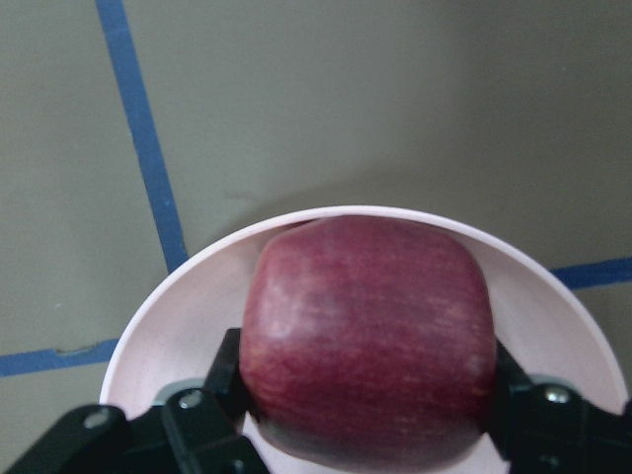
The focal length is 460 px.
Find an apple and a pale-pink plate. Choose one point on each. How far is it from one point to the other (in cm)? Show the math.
Apple: at (367, 350), depth ~ 11.4 cm
Pale-pink plate: at (170, 341), depth ~ 17.8 cm
Offset in the image plane ~ 7.1 cm
Depth offset = 17.8 - 11.4 = 6.4 cm
Distance = sqrt(offset in the image plane**2 + depth offset**2) = sqrt(7.1**2 + 6.4**2) = 9.6 cm
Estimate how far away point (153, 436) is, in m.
0.100
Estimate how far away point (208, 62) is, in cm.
16.9
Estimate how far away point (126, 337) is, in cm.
16.3
